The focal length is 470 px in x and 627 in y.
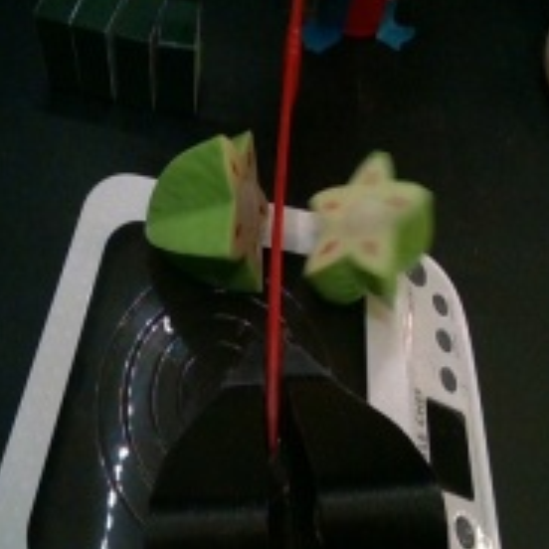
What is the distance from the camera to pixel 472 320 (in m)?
0.269

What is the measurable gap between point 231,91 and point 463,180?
0.168 m

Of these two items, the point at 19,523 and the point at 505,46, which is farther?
the point at 505,46

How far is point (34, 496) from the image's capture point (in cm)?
16.4

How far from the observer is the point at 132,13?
29.6cm

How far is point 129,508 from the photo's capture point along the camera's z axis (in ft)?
0.574

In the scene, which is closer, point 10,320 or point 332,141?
point 10,320

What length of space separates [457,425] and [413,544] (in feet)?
0.491

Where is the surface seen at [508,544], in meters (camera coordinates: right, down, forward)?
(0.106, 0.092, 0.212)

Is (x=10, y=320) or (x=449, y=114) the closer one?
(x=10, y=320)

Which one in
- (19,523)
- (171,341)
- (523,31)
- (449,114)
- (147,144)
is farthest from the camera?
(523,31)

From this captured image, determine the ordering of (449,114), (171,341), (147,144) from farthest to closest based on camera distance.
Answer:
(449,114), (147,144), (171,341)

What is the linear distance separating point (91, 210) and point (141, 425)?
3.41 inches

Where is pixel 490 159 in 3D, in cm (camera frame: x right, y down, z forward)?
(15.2, -6.0, 33.8)

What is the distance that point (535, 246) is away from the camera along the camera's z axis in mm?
304

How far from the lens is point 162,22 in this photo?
0.296 m

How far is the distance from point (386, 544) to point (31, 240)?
244 mm

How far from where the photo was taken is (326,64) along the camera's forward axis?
36.5 centimetres

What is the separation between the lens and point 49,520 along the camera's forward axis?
0.168 metres

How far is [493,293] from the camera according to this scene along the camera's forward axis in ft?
0.921

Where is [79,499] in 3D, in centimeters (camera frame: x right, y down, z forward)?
(-7.6, 6.6, 17.3)

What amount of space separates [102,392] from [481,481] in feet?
0.537

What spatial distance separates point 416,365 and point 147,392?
12.0cm
